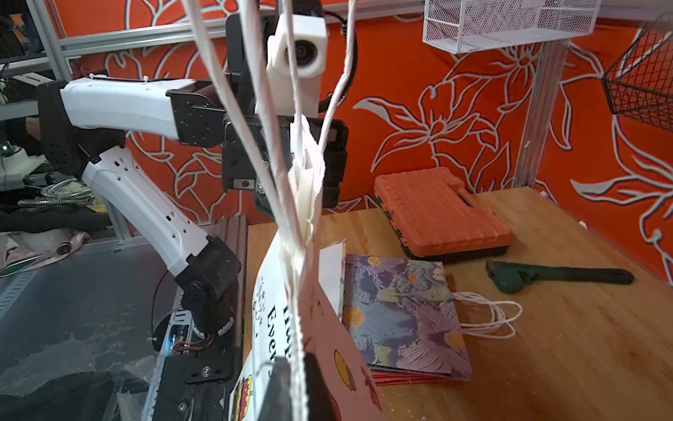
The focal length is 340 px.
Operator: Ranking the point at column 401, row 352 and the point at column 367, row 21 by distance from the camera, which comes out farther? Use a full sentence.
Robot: Of the point at column 401, row 352 and the point at column 367, row 21, the camera is farther from the point at column 367, row 21.
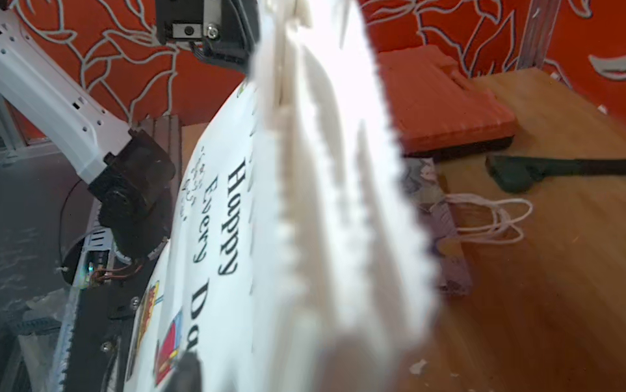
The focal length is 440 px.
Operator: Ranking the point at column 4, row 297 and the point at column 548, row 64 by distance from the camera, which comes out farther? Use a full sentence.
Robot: Of the point at column 4, row 297 and the point at column 548, row 64, the camera is farther from the point at column 548, row 64.
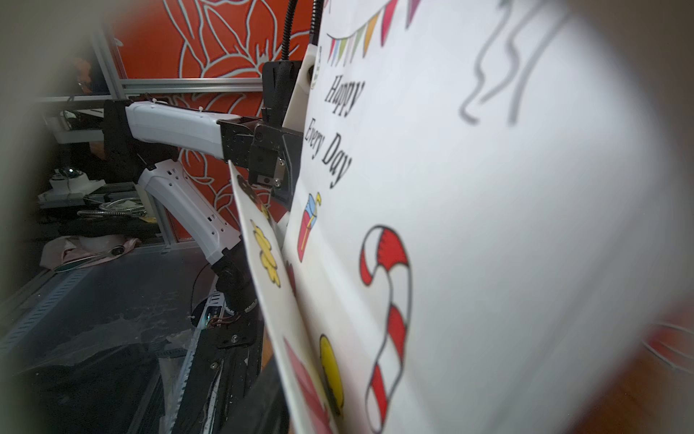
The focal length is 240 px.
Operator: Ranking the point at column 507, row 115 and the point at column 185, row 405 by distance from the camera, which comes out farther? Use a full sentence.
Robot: Of the point at column 507, row 115 and the point at column 185, row 405, the camera is farther from the point at column 185, row 405.
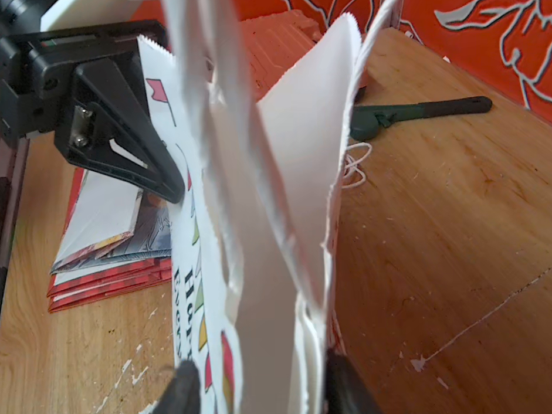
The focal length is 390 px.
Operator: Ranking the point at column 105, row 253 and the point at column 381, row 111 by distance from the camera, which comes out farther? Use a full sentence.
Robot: Of the point at column 105, row 253 and the point at column 381, row 111, the camera is farther from the point at column 381, row 111.
